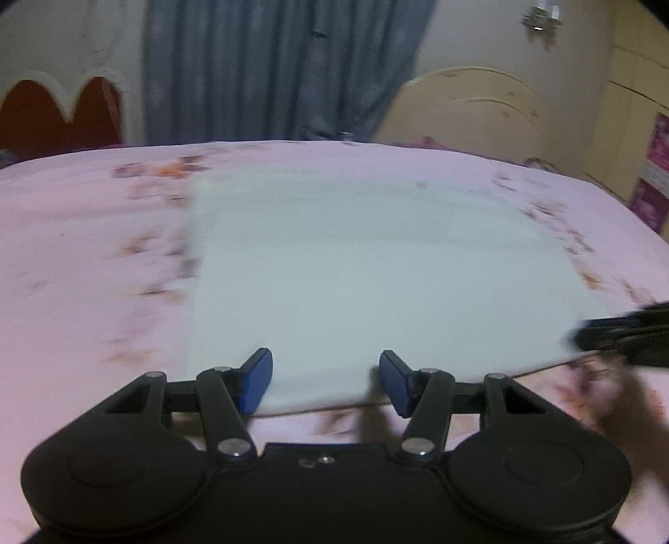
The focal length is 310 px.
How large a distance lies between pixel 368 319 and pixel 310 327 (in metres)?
0.032

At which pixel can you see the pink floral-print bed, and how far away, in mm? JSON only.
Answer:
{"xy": [83, 259], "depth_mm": 184}

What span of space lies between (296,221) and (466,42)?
5.860 feet

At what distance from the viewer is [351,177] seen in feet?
1.152

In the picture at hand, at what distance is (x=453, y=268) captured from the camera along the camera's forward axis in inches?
8.73

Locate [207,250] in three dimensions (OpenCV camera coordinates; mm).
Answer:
(-86, -24, 210)

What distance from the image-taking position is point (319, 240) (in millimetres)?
235

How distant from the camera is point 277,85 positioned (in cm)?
119.2

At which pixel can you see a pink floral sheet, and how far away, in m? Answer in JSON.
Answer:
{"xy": [83, 234], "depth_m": 0.206}

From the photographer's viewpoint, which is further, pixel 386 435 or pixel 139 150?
pixel 139 150

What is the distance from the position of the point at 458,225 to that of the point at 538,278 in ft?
0.326

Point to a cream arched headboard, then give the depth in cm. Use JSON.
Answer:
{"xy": [472, 109], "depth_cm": 145.7}

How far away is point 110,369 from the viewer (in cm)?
12.7

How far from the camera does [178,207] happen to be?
0.249 m

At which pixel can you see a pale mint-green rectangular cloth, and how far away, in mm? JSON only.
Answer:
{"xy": [376, 268], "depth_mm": 207}

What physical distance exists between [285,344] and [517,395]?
113 mm

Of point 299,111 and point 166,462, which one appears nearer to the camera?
point 166,462

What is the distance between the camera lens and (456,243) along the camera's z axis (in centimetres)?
25.7

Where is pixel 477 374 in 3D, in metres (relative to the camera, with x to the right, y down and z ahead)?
(0.081, 0.048, 0.149)

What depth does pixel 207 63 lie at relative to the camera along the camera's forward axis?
104.5cm

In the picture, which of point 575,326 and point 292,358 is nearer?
point 292,358
